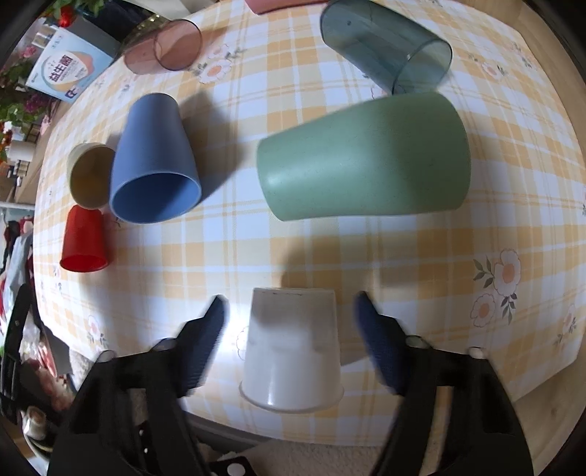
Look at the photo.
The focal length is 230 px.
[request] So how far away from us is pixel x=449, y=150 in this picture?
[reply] The depth is 3.0 in.
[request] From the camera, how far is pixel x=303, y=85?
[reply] The camera is 6.3 in from pixel x=303, y=85.
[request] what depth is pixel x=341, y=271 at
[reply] 6.0 in or so.
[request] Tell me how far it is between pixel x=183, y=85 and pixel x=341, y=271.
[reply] Looks like 10.1 in.
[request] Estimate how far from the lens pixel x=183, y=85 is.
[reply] Roughly 7.5 in.
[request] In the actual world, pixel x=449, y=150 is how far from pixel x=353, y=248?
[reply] 3.6 in or so.
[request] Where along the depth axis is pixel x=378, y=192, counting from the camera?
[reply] 3.9 in or so.
